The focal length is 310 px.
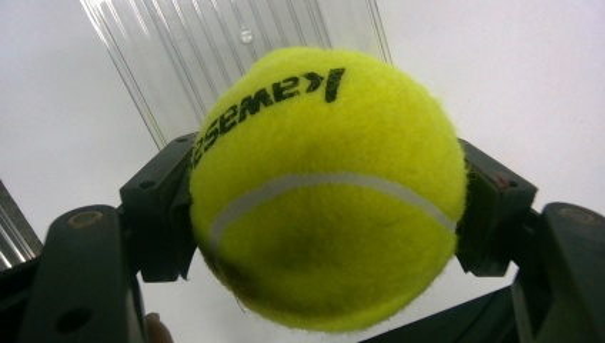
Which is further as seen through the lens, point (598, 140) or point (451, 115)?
point (598, 140)

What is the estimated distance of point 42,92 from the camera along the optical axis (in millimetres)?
175

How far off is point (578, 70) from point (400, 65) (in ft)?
0.433

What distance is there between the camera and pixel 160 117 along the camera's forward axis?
186 mm

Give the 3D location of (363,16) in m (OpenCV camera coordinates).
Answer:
(0.037, -0.094, 0.187)

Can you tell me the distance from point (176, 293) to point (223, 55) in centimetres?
16.4

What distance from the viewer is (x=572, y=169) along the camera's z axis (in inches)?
9.31

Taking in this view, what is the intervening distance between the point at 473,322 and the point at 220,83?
1.019ft

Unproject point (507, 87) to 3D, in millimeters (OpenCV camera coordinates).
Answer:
(141, -58, 211)

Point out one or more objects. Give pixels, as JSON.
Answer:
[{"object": "tennis ball", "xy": [324, 193]}]

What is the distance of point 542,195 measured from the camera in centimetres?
23.8

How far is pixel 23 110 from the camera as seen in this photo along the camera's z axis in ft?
0.576

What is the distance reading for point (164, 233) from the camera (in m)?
0.075

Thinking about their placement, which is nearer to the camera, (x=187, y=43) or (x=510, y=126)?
(x=187, y=43)

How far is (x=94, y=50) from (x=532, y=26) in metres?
0.272

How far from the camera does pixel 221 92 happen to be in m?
0.187

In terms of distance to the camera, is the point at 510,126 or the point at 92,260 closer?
the point at 92,260

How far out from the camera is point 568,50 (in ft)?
0.690
